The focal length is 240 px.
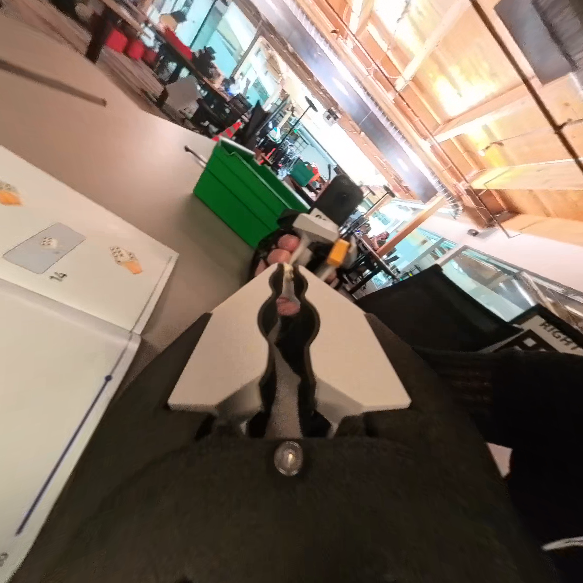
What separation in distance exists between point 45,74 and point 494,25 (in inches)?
173.40

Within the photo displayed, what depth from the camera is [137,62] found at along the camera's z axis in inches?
182.88

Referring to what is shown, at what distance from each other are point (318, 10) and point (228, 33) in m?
1.883

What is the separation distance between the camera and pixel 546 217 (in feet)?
14.990

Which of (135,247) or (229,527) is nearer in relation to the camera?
(229,527)

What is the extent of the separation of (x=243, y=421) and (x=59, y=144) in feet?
1.164

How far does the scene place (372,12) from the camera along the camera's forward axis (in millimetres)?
4245

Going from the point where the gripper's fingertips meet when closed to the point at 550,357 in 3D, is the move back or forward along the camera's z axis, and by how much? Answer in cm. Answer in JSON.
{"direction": "forward", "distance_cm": 15.4}

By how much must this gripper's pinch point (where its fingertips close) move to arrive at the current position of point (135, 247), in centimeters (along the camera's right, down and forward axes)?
(-14.9, -2.7, 8.1)

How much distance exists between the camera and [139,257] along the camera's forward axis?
226 millimetres

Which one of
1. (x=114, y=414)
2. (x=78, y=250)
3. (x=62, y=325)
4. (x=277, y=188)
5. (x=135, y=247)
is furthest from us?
(x=277, y=188)

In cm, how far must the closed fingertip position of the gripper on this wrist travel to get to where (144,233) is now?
19.8

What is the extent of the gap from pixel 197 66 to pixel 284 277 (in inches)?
188.56

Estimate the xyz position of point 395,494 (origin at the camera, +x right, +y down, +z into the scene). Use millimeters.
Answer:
(19, 38, 45)

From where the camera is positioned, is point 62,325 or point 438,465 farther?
point 62,325

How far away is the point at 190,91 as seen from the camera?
343.3 cm

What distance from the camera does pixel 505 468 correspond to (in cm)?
37.2

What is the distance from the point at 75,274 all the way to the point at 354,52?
6738 millimetres

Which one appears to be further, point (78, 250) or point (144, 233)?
point (144, 233)

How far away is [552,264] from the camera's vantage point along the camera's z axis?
12.811 feet

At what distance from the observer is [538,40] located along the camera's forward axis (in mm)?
1704

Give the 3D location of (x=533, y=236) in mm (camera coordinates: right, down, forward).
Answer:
(4523, -1032, 4580)

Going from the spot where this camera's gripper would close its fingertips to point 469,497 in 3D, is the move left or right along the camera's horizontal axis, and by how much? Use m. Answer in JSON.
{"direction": "right", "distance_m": 0.035}

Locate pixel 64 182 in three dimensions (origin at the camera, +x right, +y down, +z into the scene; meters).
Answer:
(-0.211, -0.101, 0.227)

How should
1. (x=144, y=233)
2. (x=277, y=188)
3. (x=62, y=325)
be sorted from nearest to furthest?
(x=62, y=325) < (x=144, y=233) < (x=277, y=188)

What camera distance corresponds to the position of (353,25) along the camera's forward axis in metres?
4.249

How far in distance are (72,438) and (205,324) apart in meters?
0.088
